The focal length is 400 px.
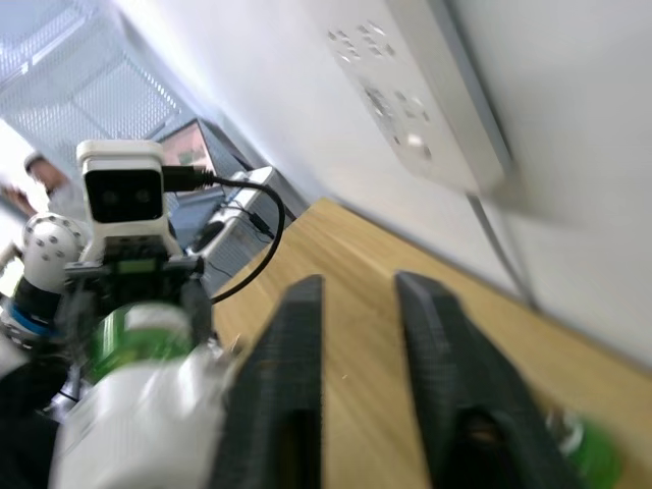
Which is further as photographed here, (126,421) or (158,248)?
(158,248)

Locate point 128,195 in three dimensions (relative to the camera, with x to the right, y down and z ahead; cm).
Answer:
(-11.5, -2.9, 22.8)

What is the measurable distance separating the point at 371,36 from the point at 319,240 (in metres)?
0.455

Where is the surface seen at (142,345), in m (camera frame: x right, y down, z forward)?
(-0.081, 0.044, 0.173)

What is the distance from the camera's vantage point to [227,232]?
100.7 cm

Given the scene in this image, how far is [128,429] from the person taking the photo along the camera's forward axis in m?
0.128

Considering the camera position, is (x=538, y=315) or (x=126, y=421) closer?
(x=126, y=421)

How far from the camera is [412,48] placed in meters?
0.182

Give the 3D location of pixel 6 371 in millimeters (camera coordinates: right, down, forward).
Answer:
(-270, 106, 330)

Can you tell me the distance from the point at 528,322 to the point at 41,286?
41.1 centimetres

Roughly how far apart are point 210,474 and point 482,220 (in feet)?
0.971

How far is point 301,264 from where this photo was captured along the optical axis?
0.623m

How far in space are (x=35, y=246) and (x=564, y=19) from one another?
1.185ft

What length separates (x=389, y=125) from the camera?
0.253 meters

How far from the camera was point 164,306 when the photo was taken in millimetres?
211

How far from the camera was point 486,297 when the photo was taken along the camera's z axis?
1.275ft

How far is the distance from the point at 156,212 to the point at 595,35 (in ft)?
0.759

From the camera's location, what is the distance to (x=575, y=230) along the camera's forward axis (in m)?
0.232

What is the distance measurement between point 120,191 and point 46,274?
0.145 m

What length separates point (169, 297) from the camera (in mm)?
225

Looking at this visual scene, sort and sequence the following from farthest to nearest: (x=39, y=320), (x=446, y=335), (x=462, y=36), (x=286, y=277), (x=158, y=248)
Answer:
(x=286, y=277)
(x=39, y=320)
(x=158, y=248)
(x=462, y=36)
(x=446, y=335)

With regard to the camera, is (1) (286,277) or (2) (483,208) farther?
(1) (286,277)

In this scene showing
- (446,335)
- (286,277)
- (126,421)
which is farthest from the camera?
(286,277)
